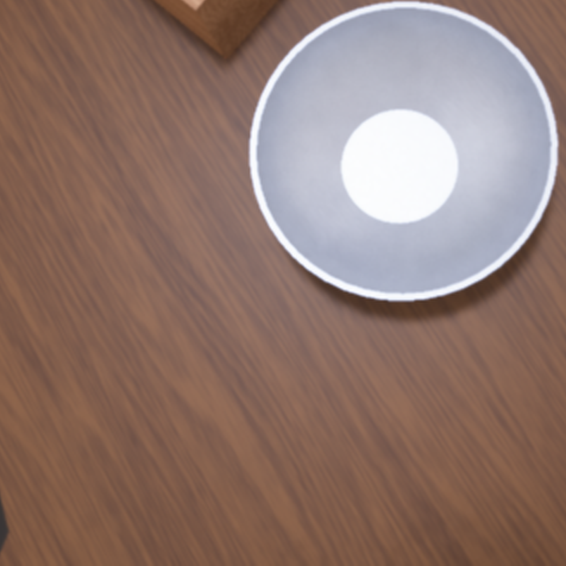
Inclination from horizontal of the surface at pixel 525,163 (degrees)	50
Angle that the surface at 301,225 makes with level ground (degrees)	49
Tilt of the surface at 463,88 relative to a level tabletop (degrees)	37
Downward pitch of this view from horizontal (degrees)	81
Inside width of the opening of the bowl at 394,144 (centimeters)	12.1
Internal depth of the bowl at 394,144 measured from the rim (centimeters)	3.6
